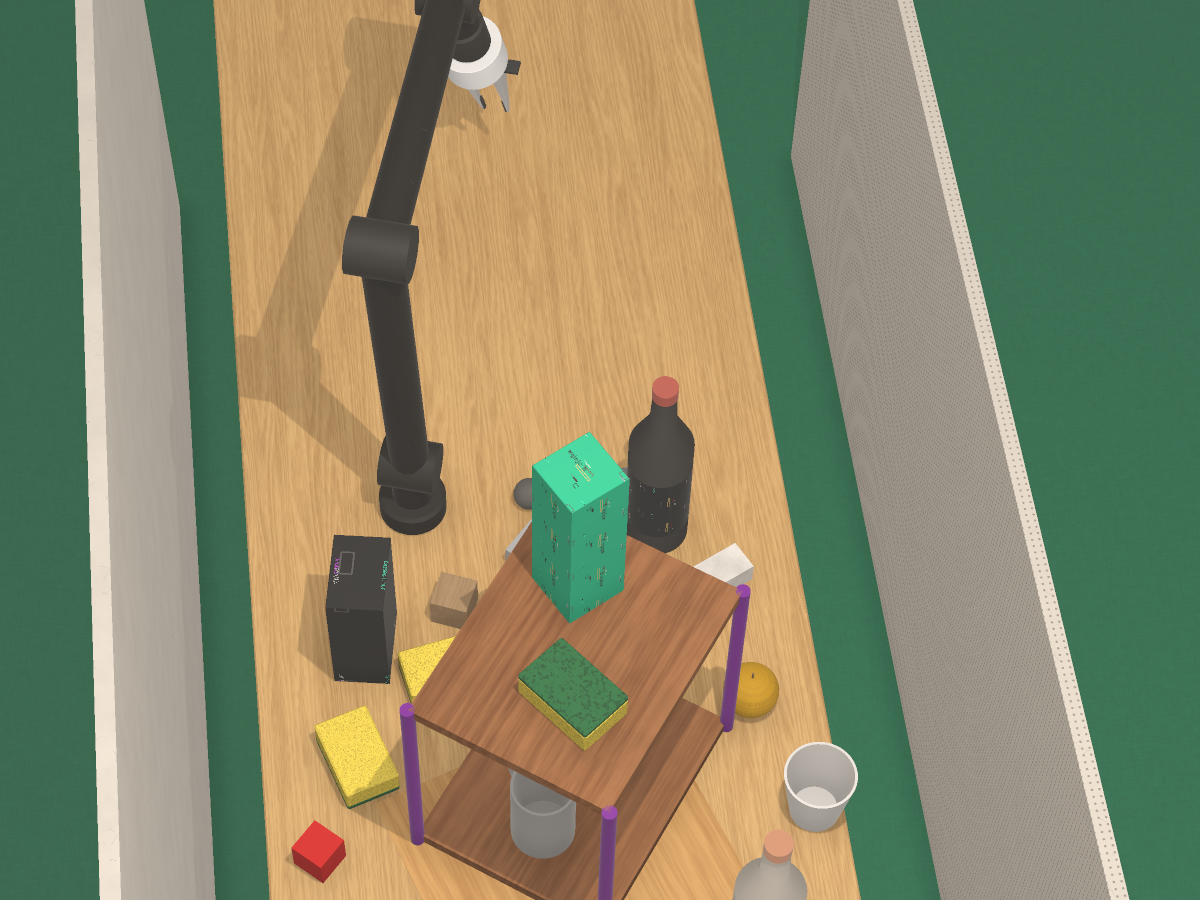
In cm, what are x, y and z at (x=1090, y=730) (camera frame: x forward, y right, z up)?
(413.1, 72.2, -41.3)

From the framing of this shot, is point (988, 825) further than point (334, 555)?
Yes

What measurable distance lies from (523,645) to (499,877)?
329 mm

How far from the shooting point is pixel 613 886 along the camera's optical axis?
3.105 m

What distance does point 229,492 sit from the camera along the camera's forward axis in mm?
4324

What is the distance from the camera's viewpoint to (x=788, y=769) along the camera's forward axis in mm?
3121

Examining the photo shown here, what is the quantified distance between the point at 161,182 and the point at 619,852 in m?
1.539

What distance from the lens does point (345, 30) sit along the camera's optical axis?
3793 millimetres

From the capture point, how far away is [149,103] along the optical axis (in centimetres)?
410.8

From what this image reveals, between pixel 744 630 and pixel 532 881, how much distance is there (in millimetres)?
373

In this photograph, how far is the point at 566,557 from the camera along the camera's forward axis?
2841mm

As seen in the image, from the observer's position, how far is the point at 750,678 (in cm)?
320.1

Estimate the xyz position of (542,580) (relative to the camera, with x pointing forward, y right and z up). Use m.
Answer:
(2.948, -0.060, -0.137)

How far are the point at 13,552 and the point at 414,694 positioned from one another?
1.253 metres

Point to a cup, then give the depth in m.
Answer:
(819,784), 3.186 m

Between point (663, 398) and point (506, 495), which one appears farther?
point (506, 495)

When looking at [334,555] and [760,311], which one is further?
[760,311]

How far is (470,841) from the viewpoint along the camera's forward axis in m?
3.131
